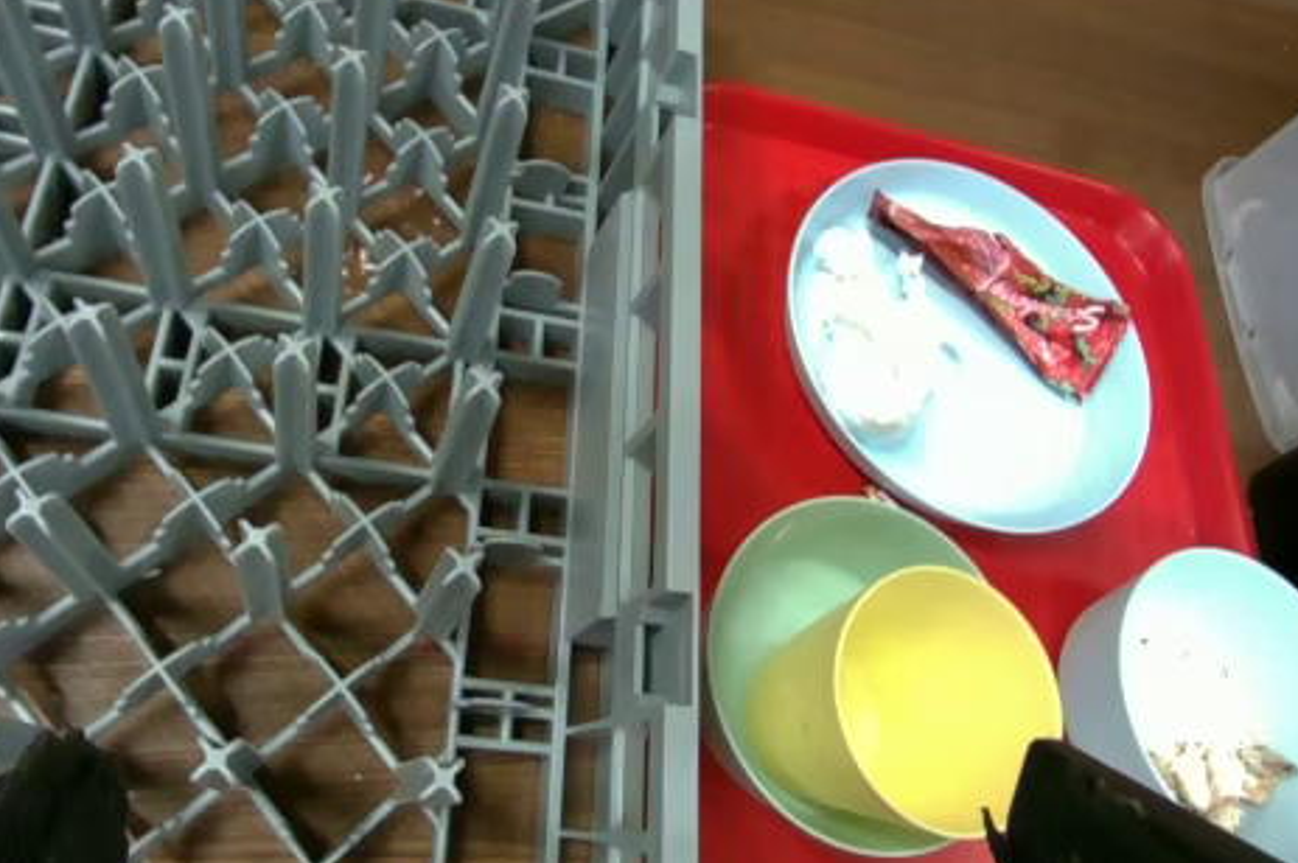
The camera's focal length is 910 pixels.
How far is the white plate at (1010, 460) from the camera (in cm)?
40.2
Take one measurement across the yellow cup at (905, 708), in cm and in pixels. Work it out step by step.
Actual span ≈ 8.1 cm
Edges: (843, 808), (985, 583)
Apparent span = sqrt((985 - 843)^2 + (808 - 583)^2) = 266 px
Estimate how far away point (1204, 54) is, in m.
0.565
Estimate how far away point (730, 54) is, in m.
0.458
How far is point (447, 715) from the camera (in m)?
0.307
